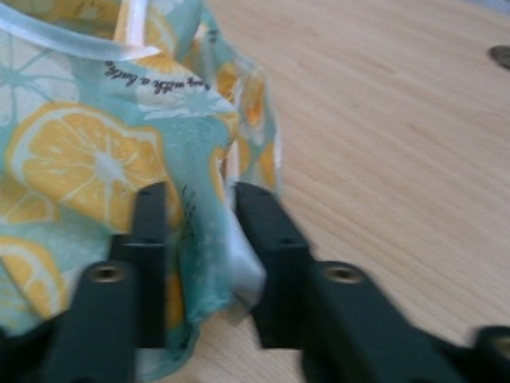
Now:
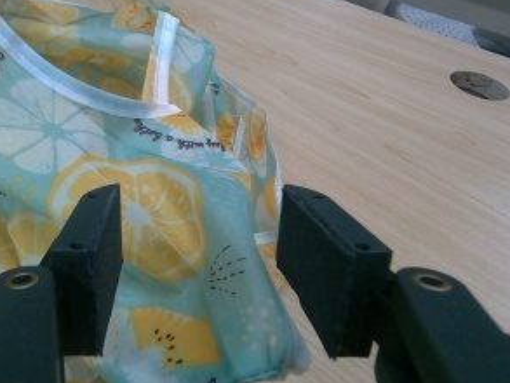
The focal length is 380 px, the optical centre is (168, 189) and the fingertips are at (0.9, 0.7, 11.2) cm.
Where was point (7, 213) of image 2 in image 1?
out of view
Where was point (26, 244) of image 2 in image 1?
out of view
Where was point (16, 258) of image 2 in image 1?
out of view
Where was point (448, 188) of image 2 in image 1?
[477, 174]
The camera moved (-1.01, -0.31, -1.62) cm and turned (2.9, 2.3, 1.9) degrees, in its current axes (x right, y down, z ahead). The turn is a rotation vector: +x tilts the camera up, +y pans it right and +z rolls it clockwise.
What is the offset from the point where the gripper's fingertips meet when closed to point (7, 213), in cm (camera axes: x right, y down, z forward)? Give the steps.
Same point in image 1: out of view, so can't triangulate
Estimated depth ≈ 13.5 cm
Right of the camera = (x - centre x) · depth / focal length = (7 - 168) · 13.5 / 380 = -5.7 cm
Down from the camera = (y - centre y) · depth / focal length = (213 - 189) · 13.5 / 380 = 0.9 cm
From the fingertips = (right, down, depth) - fingertips = (-5.7, 0.9, 13.5) - (0.9, 0.7, 11.2) = (-6.6, 0.2, 2.3) cm
Is that point where the fingertips would close? no
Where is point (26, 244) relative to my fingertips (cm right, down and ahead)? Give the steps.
Same point in image 1: out of view, so can't triangulate
Estimated depth ≈ 13.5 cm
Right of the camera = (x - centre x) · depth / focal length = (26 - 168) · 13.5 / 380 = -5.0 cm
Down from the camera = (y - centre y) · depth / focal length = (244 - 189) · 13.5 / 380 = 2.0 cm
From the fingertips = (right, down, depth) - fingertips = (-5.0, 2.0, 13.5) - (0.9, 0.7, 11.2) = (-5.9, 1.3, 2.3) cm
Is that point where the fingertips would close? no
